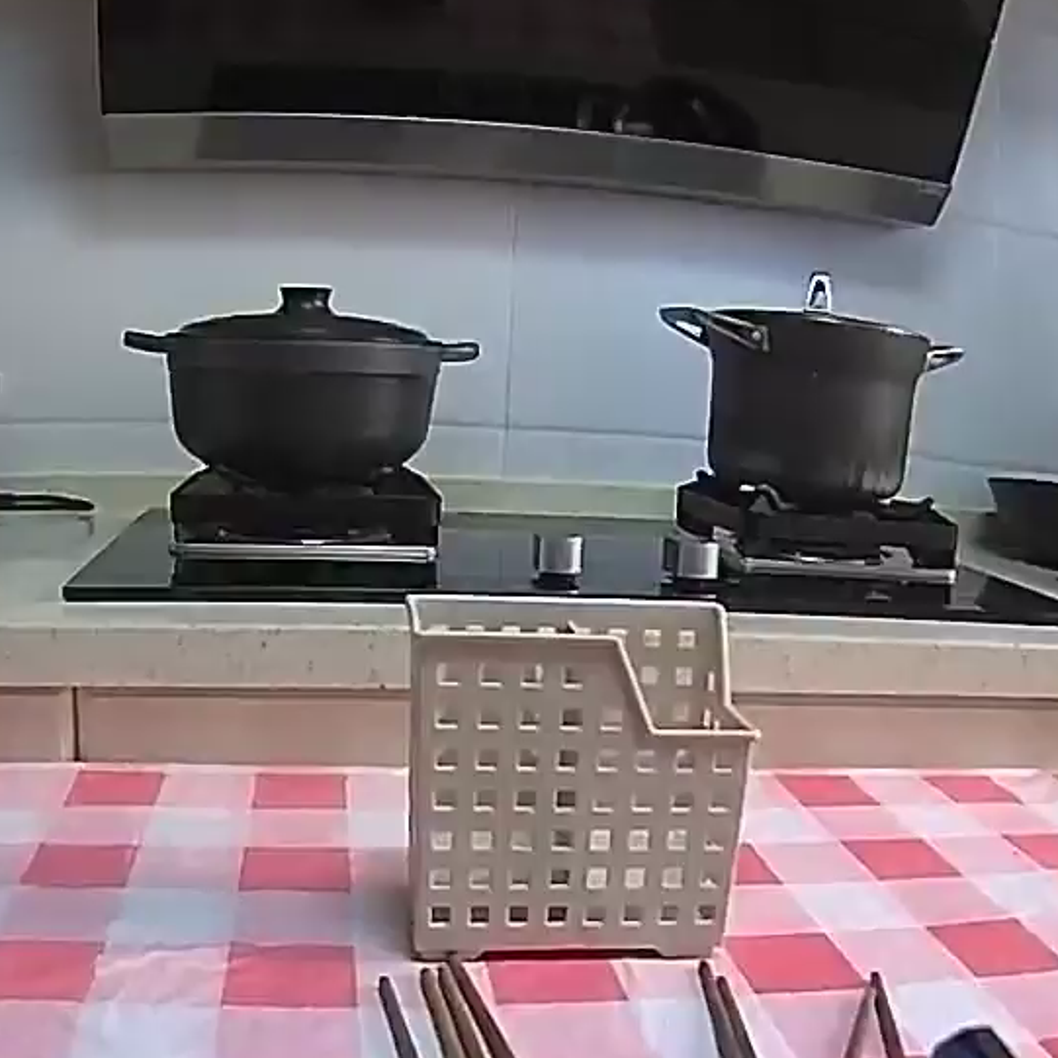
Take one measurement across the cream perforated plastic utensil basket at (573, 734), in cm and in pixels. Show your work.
True size ~ 14.5 cm
Edges: (409, 776), (747, 774)
Size in pixels = sqrt((747 - 409)**2 + (776 - 774)**2) = 338 px
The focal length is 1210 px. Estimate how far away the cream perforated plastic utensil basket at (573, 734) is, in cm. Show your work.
Distance from the camera = focal length * true size / size in pixels = 1210 * 14.5 / 338 = 51.9 cm
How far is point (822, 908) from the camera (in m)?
0.584
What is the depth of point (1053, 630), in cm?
85.3
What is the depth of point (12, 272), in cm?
121.1
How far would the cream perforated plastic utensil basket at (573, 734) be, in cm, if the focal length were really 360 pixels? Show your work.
Distance from the camera = focal length * true size / size in pixels = 360 * 14.5 / 338 = 15.4 cm
